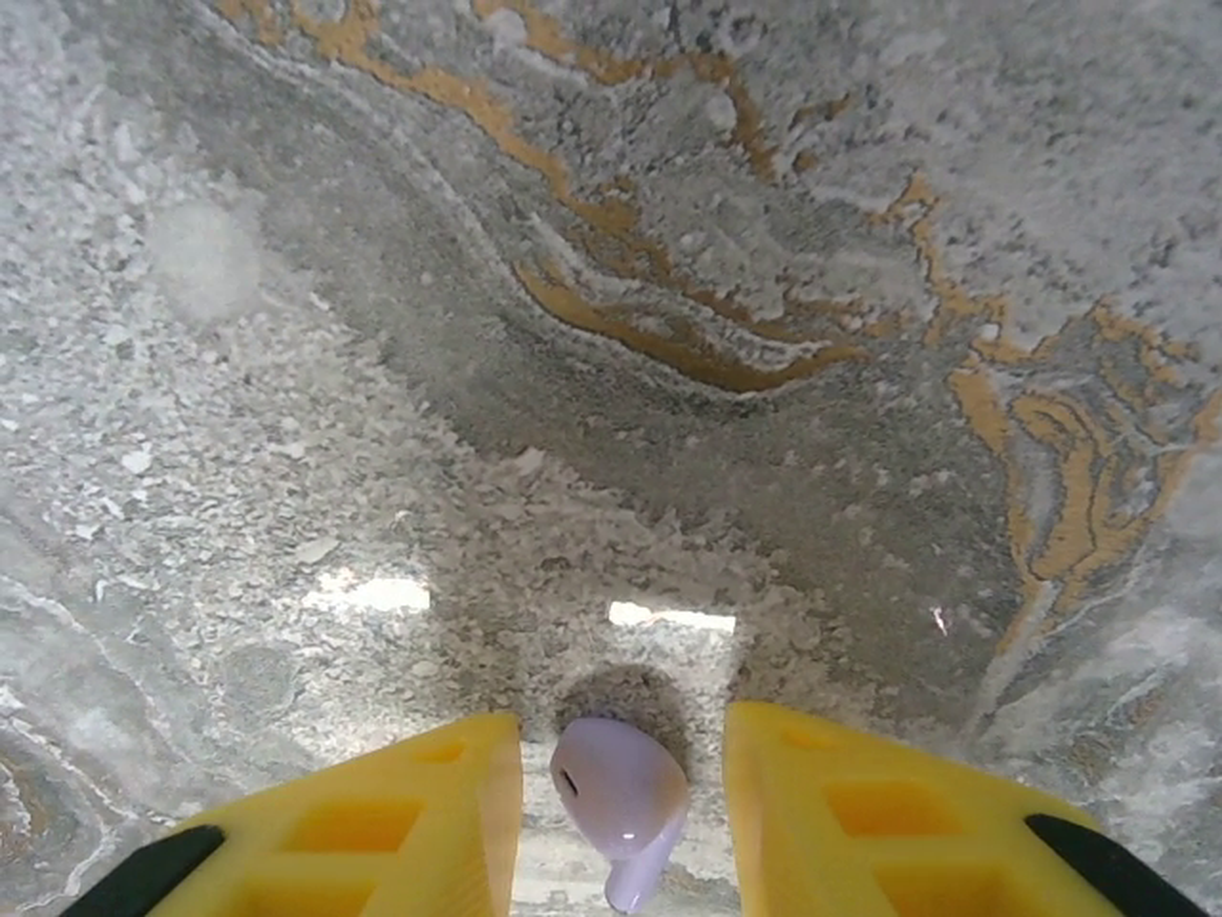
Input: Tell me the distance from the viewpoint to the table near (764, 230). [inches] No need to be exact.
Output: Looks like 3 inches.
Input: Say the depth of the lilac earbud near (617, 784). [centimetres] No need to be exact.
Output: 9 centimetres or so.
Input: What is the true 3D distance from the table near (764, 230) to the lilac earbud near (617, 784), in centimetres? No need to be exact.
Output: It's about 6 centimetres.
